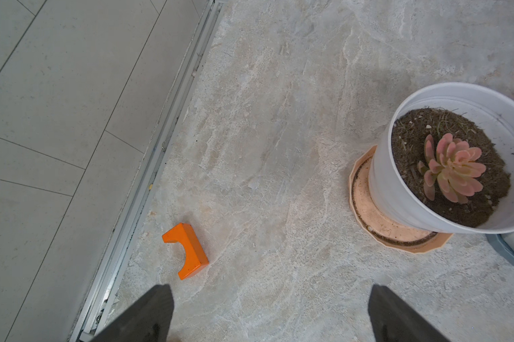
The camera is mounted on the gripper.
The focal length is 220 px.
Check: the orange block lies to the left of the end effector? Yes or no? yes
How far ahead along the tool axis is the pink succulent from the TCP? 12.1 cm
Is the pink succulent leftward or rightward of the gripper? right
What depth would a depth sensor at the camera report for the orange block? 28.4 cm
